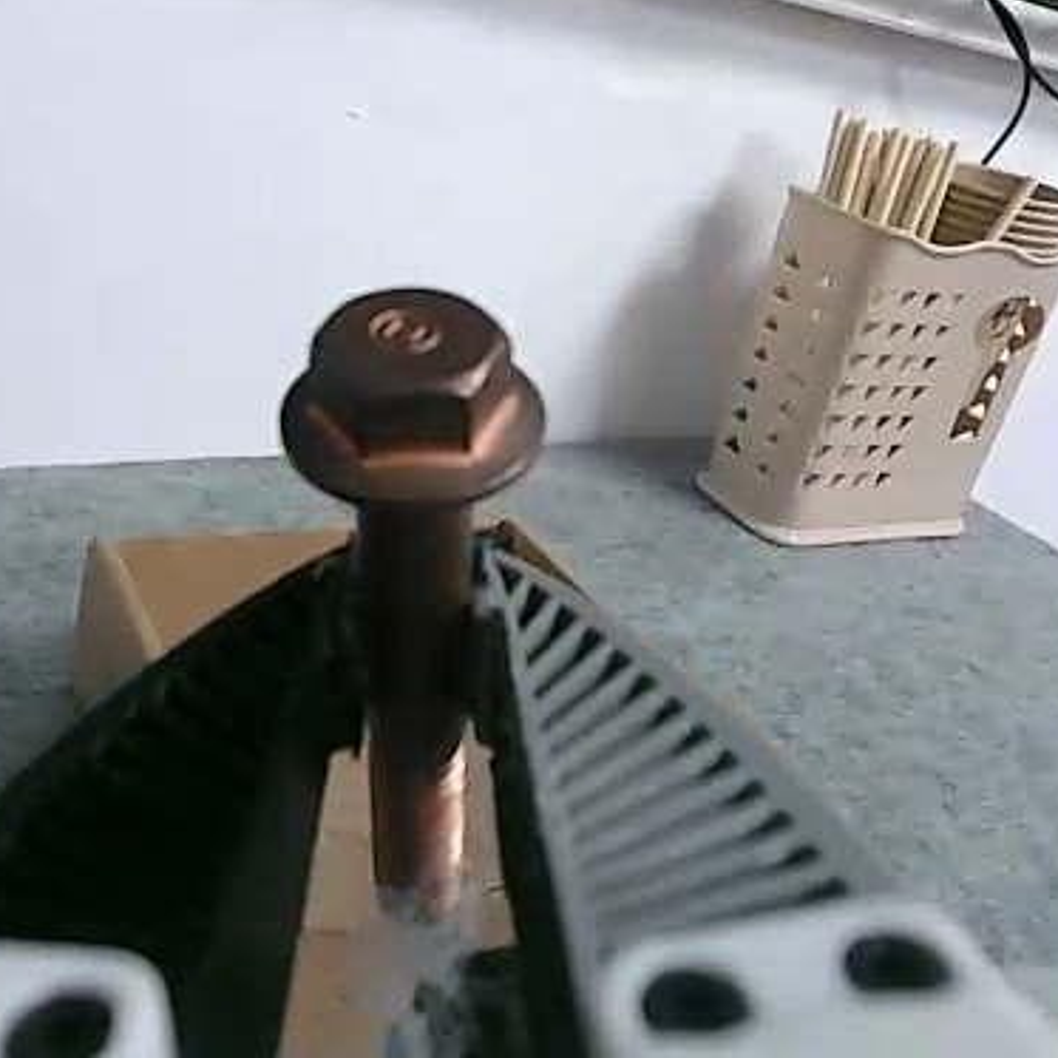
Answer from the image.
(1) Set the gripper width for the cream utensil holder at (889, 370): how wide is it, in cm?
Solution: 14.5
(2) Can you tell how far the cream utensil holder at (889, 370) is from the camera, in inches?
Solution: 24.5
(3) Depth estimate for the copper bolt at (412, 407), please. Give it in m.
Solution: 0.096
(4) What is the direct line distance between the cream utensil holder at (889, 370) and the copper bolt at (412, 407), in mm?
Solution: 568
